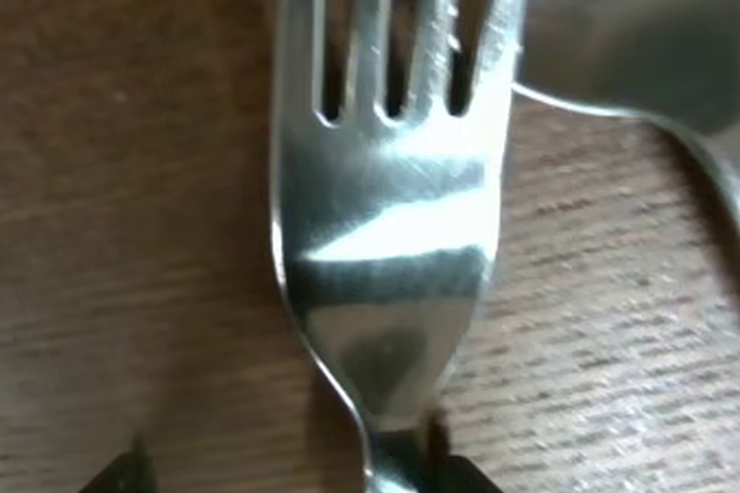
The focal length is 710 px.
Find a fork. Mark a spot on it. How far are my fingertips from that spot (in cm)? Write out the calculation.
Where the fingertips would meet: pixel (284, 486), depth ≈ 9.5 cm
Fork: pixel (387, 173), depth ≈ 7.6 cm
Forward = object depth − fingertip depth = 7.6 − 9.5 = -1.9 cm
Right of the fingertips ≈ 1.1 cm
Down from the fingertips ≈ -4.1 cm
Total distance = √(forward² + right² + down²) = √((-1.9)² + 1.1² + (-4.1)²) = 4.7 cm
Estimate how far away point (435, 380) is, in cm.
8.7
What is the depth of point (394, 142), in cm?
7.5
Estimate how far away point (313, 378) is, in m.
0.094
